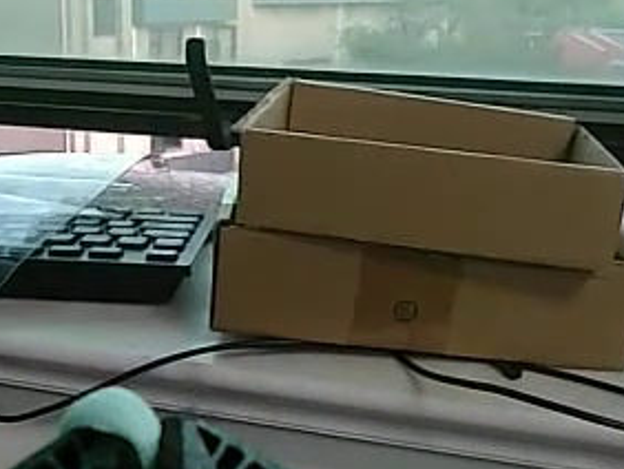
Query: Of the spot at [54, 306] and the spot at [549, 410], which one is farther from the camera? Answer in JSON.
Result: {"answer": "spot at [54, 306]"}
Query: From this vantage point, how far off is the spot at [333, 388] (inches)? Round it. Answer in JSON.
Result: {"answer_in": 15}
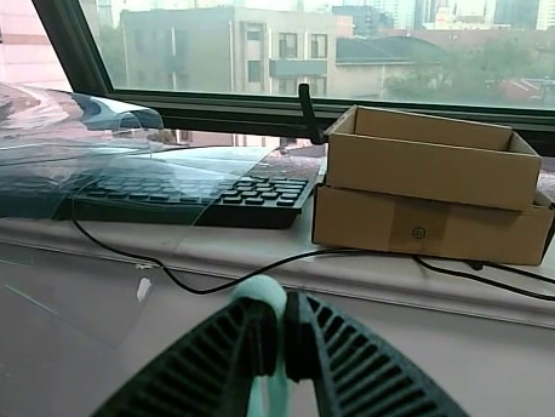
Query: Of the black keyboard at [195, 187] and the spot at [171, 403], which one is farther from the camera? Answer in JSON.
Result: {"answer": "black keyboard at [195, 187]"}
Query: From this vantage point, how far off is the spot at [342, 34] (inches)? Round it. Answer in JSON.
Result: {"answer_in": 26}
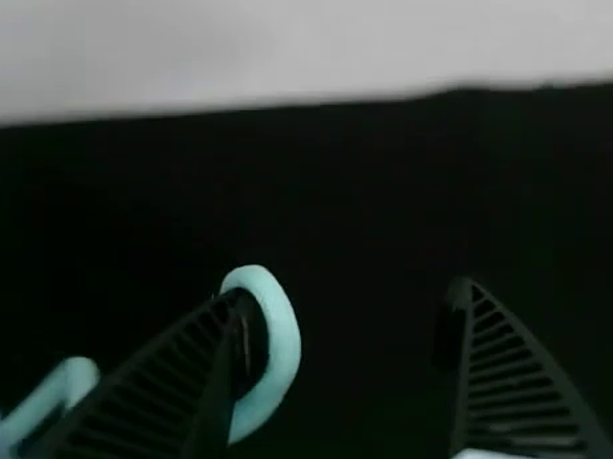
Query: Of the spot at [519, 4] and the spot at [588, 285], which one is farther from the camera? Answer in JSON.
Result: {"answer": "spot at [519, 4]"}
Query: From this vantage point, how far off is the spot at [28, 262] (inches)? Round it. Answer in JSON.
Result: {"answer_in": 13}
